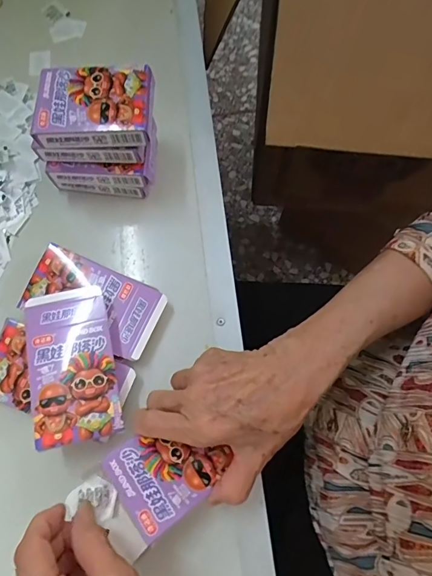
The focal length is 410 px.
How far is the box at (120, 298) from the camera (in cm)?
37.2
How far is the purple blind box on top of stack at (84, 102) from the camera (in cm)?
34.4
